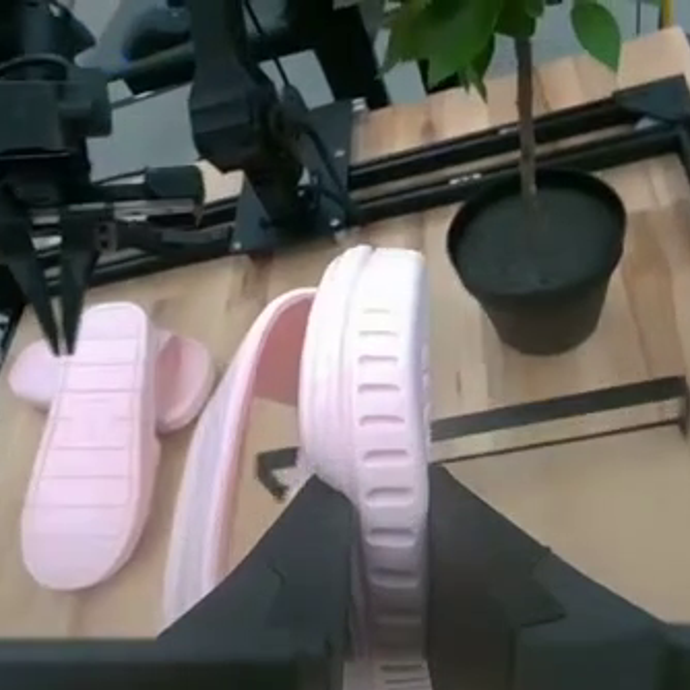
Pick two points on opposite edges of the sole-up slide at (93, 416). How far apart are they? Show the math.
Actual span: about 23.2 cm
Edges: (25, 563), (143, 310)
Span in pixels = sqrt((143 - 25)^2 + (563 - 310)^2) = 279 px
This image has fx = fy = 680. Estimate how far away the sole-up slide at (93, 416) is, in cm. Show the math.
Depth = focal length * actual span / span in pixels = 680 * 23.2 / 279 = 56.5 cm
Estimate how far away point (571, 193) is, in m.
0.488
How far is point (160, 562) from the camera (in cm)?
54.5
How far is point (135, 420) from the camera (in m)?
0.567
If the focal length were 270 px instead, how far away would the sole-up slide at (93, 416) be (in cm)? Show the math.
Depth = focal length * actual span / span in pixels = 270 * 23.2 / 279 = 22.5 cm
